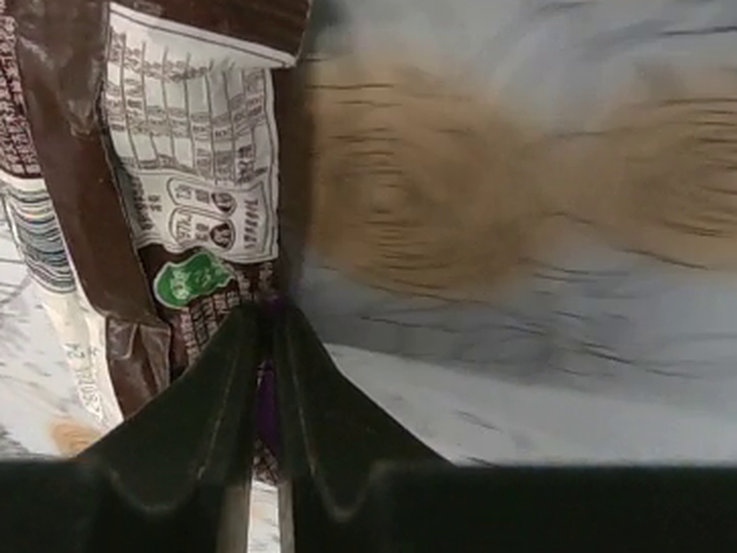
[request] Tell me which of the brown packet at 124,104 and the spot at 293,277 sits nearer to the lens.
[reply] The brown packet at 124,104, by the look of it.
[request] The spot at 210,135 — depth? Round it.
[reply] The camera is 10 cm from the spot at 210,135.
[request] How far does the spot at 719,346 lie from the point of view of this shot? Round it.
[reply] Looks like 12 cm.
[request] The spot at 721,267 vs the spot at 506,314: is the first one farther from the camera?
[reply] no
